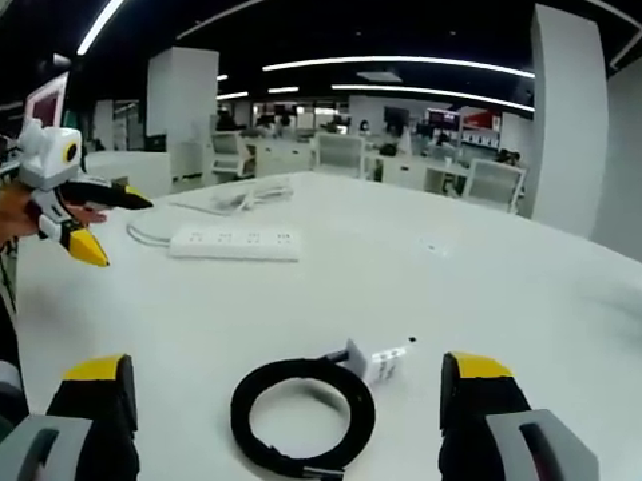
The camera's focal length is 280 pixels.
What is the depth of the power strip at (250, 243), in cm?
44.8
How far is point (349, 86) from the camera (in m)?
4.85
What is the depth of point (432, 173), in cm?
225.3
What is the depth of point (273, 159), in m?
3.12
